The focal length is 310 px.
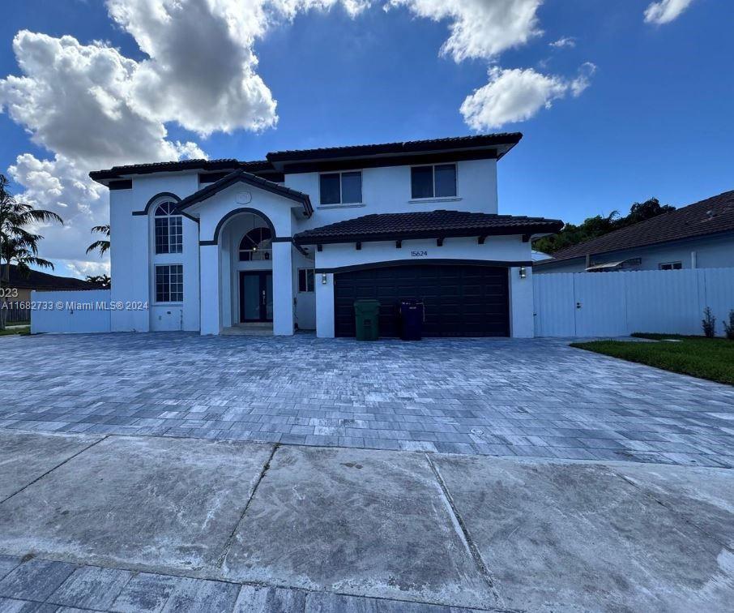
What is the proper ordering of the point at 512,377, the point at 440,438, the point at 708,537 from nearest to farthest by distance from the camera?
1. the point at 708,537
2. the point at 440,438
3. the point at 512,377

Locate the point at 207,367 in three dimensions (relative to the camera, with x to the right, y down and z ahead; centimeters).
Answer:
(-367, 141, 712)

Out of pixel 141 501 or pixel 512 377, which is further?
pixel 512 377

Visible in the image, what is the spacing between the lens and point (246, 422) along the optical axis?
4.15 meters

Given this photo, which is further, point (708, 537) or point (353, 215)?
point (353, 215)

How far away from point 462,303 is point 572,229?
1258 inches

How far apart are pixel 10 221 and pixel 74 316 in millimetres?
7805

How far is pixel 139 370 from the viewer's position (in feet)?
22.7

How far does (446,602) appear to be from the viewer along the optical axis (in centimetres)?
171

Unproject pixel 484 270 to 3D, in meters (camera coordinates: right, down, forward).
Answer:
(4.34, -1.33, 11.37)

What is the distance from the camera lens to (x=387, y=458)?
10.6 ft

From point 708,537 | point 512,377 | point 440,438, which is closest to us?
point 708,537

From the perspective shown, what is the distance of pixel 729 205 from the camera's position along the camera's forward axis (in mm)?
14312

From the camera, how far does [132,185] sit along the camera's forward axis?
48.4 feet

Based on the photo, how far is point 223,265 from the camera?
12.9m

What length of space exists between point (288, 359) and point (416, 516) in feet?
19.7

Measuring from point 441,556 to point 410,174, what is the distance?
43.6 feet

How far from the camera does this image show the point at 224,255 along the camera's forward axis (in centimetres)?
1311

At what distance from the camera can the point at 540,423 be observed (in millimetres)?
4109

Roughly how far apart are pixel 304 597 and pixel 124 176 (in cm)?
1859

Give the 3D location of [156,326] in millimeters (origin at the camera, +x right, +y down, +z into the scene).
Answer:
(-9902, 935, 14531)

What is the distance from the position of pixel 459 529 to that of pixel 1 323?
26.5 metres
